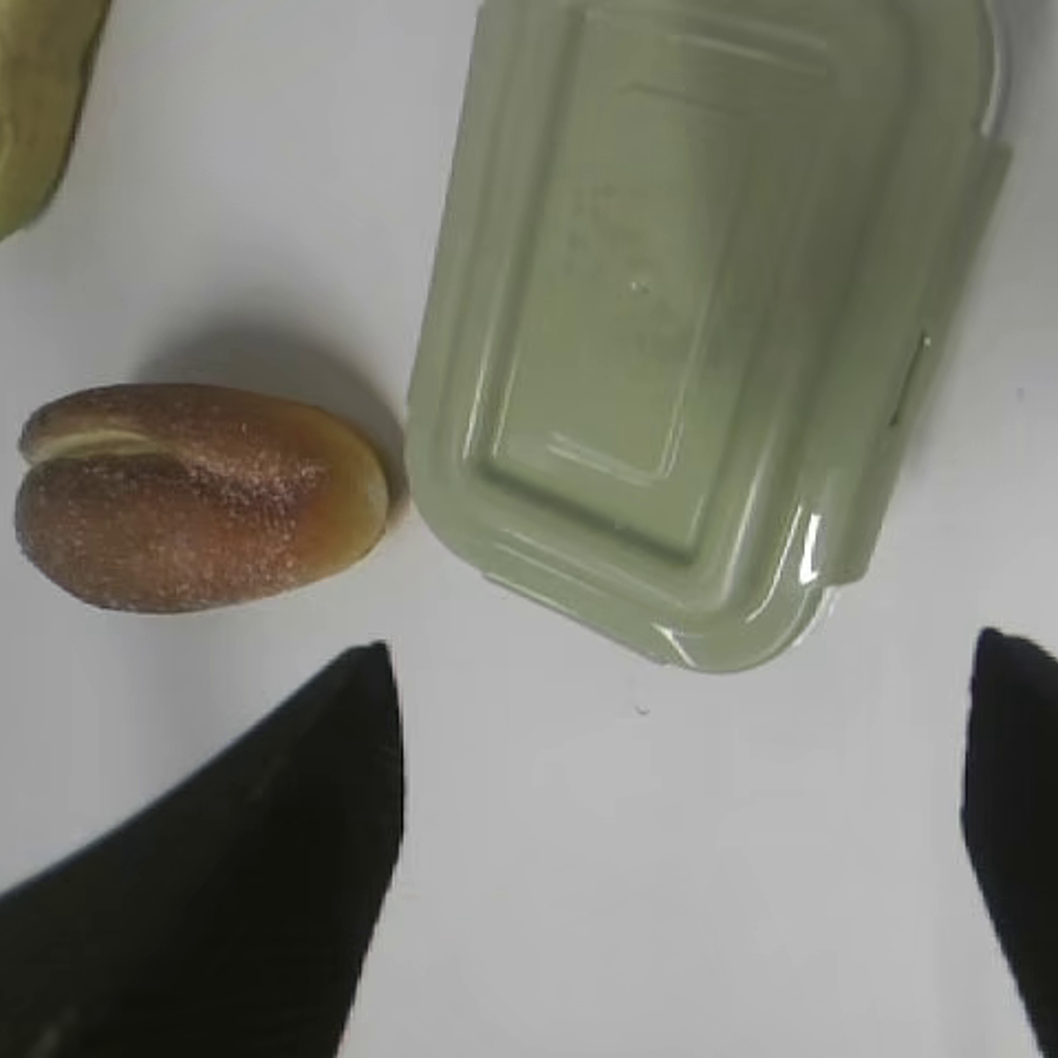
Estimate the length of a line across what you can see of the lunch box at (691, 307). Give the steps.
True span ~ 10.5 cm
Edge pixels: (434, 261), (944, 353)
Span in the image = sqrt((944 - 434)**2 + (353 - 261)**2) = 518 px
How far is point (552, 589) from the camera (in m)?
0.226
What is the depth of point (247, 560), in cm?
27.6
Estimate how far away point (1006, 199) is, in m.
0.227
